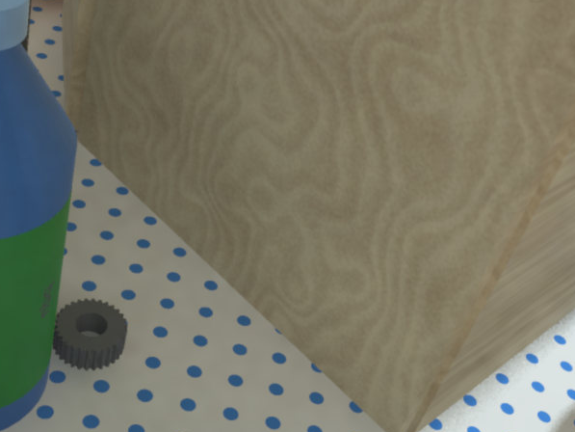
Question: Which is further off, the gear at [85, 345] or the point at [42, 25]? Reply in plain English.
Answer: Checking the gear at [85, 345] against the point at [42, 25], the farther from the camera turns out to be the point at [42, 25].

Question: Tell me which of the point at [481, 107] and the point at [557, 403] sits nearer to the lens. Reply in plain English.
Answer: Of the point at [481, 107] and the point at [557, 403], the shallower in depth is the point at [481, 107].

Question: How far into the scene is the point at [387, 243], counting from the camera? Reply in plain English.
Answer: The depth of the point at [387, 243] is 359 millimetres.

